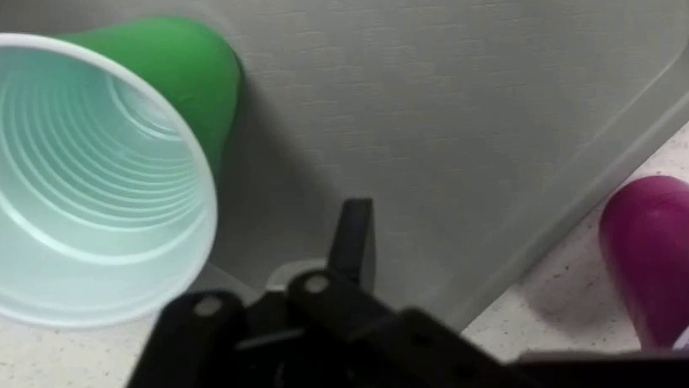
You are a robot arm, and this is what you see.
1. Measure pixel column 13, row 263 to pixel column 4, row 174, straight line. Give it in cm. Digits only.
3.2
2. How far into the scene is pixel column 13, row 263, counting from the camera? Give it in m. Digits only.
0.217
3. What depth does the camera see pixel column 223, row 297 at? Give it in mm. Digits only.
114
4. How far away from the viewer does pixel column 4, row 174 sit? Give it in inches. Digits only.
9.0
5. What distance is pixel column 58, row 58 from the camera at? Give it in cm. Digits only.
23.4
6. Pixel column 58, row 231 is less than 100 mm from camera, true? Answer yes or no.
no
